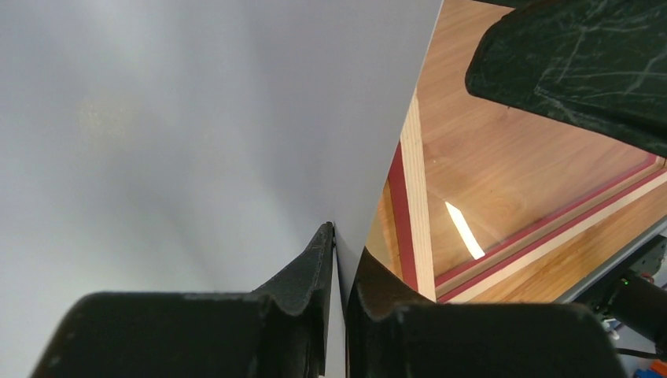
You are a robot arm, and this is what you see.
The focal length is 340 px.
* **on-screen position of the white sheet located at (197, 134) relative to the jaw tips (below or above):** above
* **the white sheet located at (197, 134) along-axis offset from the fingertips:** 3.8cm
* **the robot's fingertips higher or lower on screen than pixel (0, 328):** higher
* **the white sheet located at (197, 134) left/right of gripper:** left
